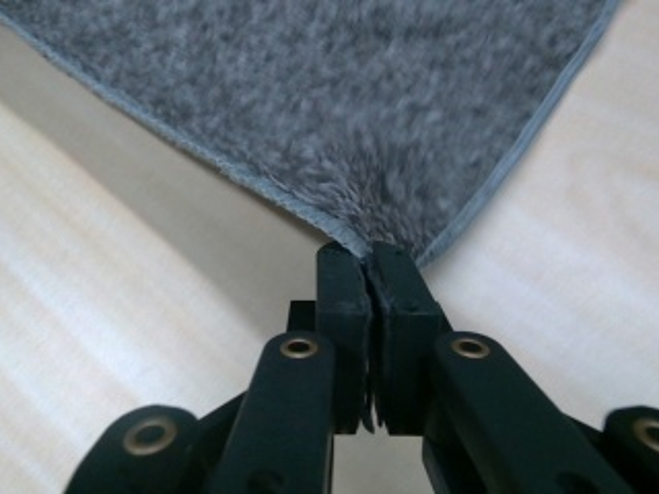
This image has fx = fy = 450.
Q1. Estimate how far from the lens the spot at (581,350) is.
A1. 13.1 centimeters

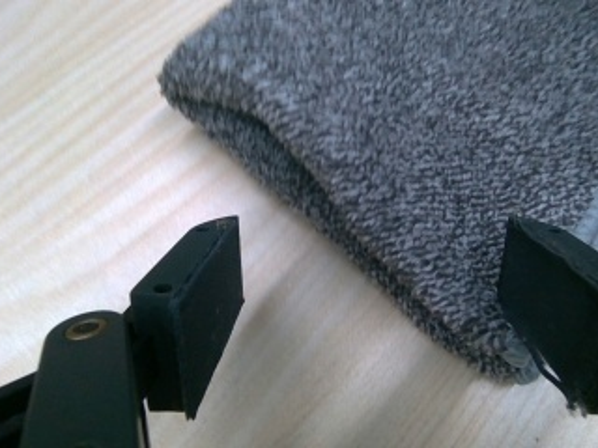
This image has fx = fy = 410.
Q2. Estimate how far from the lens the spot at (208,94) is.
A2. 12.1 centimeters

